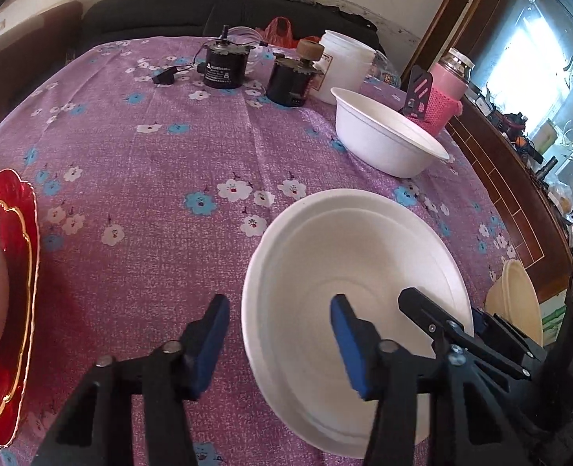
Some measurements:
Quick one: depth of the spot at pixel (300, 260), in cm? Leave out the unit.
13.5
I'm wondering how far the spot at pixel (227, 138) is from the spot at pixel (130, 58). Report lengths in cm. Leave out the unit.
33.9
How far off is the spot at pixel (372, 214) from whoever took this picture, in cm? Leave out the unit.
15.2
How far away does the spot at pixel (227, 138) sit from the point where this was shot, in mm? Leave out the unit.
217
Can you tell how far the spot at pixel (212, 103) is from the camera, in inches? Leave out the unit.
9.8
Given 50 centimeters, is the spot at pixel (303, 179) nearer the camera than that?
Yes.
